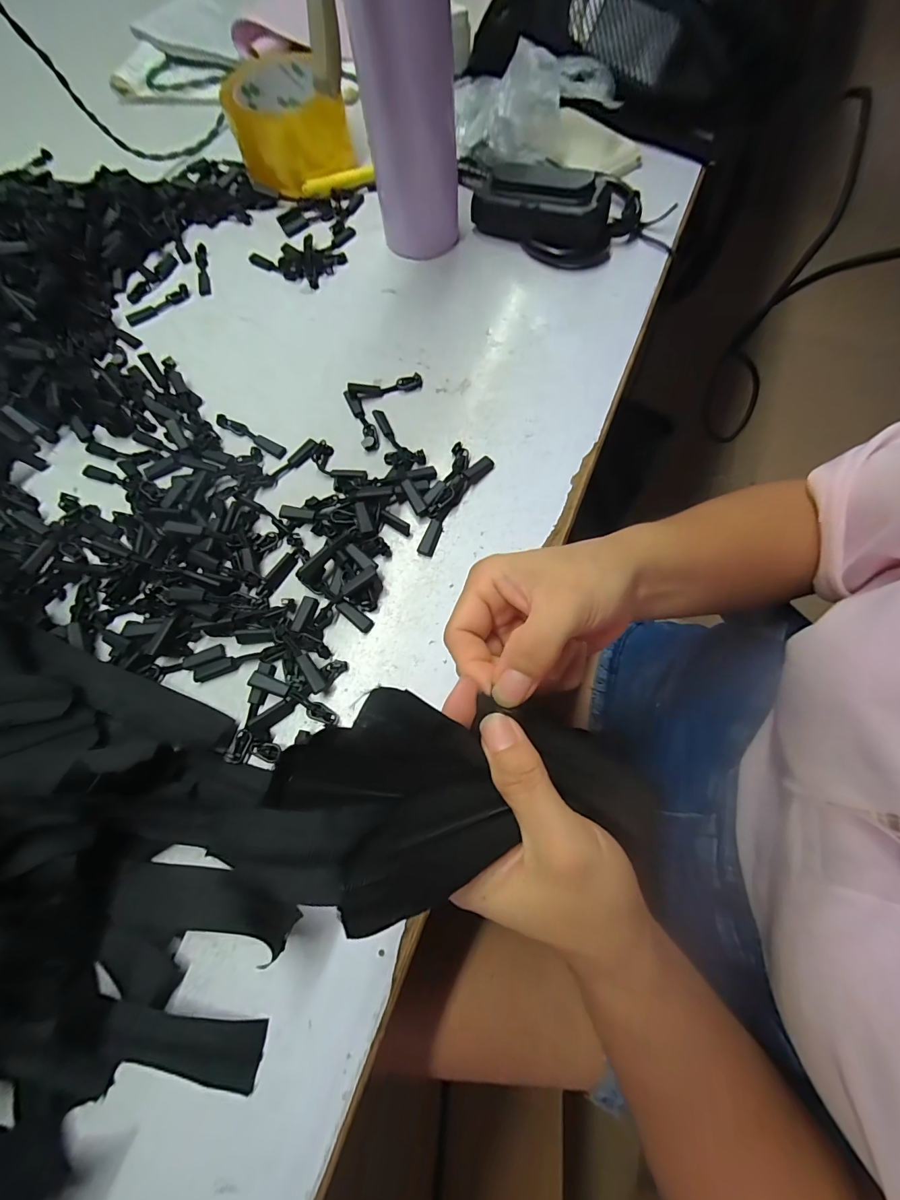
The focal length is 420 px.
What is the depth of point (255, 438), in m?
0.299
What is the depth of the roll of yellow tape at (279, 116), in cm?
37.6
